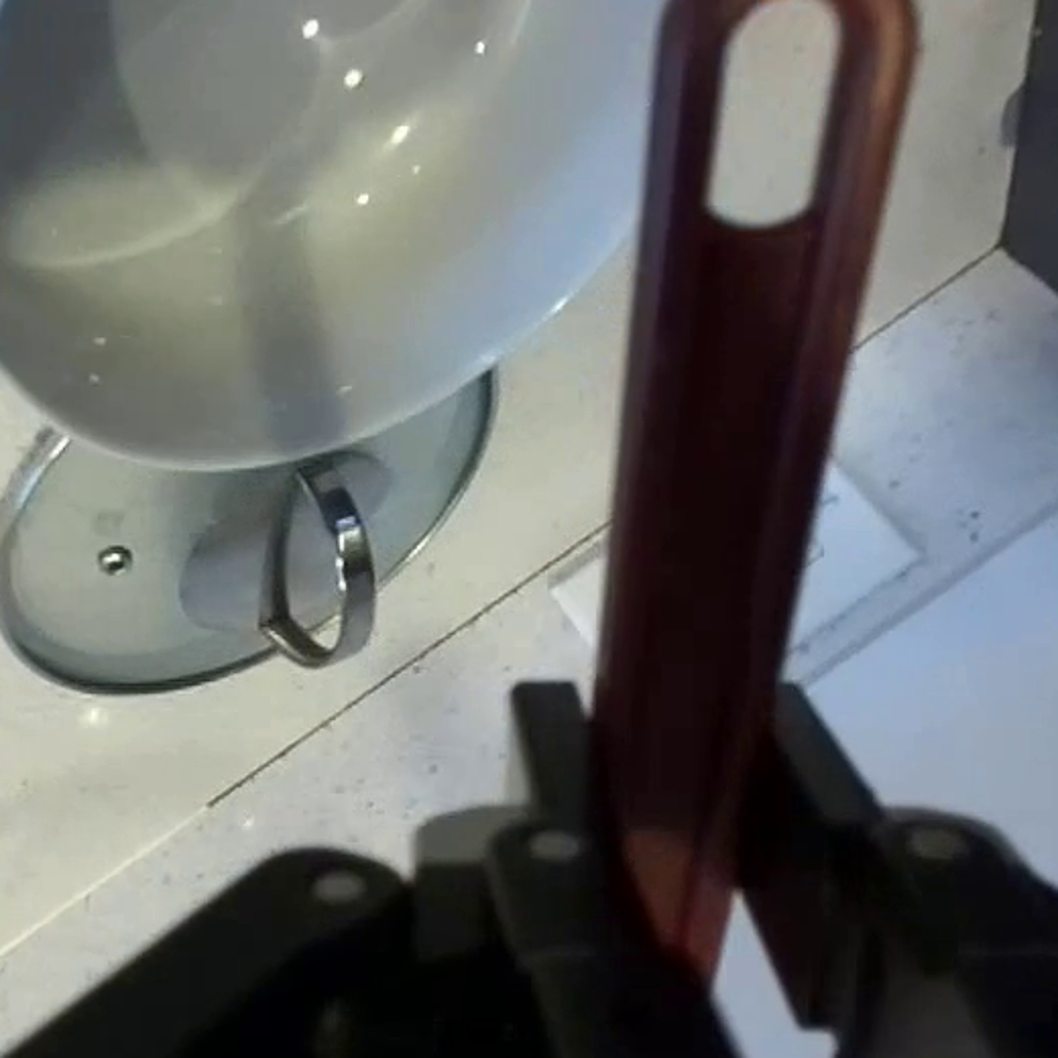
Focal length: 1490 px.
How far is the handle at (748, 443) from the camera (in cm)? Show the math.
True size: about 1.8 cm
Opposite edges: (624, 418), (827, 460)
Apparent size = sqrt((827 - 624)^2 + (460 - 418)^2) = 207 px
Distance = focal length * true size / apparent size = 1490 * 1.8 / 207 = 13.0 cm
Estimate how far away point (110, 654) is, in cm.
47.2
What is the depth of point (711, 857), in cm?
14.9
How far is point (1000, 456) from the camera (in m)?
0.599
